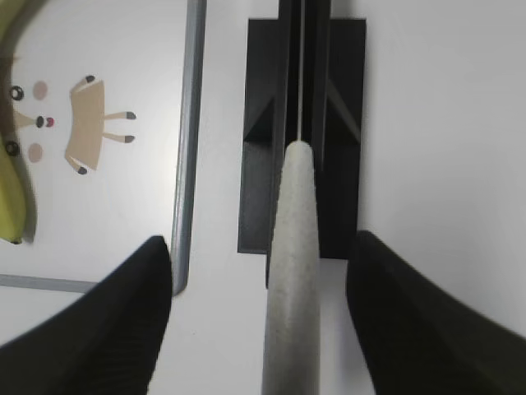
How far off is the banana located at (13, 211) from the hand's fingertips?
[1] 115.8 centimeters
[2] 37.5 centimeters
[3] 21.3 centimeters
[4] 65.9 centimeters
[3] 21.3 centimeters

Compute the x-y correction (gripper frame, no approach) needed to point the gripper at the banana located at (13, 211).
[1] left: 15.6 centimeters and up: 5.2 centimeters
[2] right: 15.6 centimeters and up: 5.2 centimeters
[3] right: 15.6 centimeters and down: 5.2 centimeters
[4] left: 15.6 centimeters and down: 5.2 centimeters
[4] left: 15.6 centimeters and down: 5.2 centimeters

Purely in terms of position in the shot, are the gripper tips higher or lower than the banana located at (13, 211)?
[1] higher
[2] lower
[2] lower

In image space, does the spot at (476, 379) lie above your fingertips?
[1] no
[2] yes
[1] no

